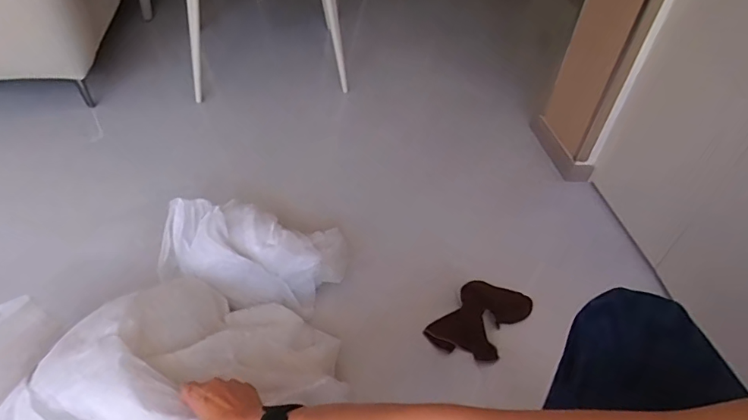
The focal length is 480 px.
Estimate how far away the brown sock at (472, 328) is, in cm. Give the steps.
Opposite edges: (496, 286), (449, 353)
True size ≈ 17.2 cm
Apparent size = √((496 - 449)² + (353 - 286)²) = 82 px
Depth = focal length · true size / apparent size = 480 · 17.2 / 82 = 100.7 cm
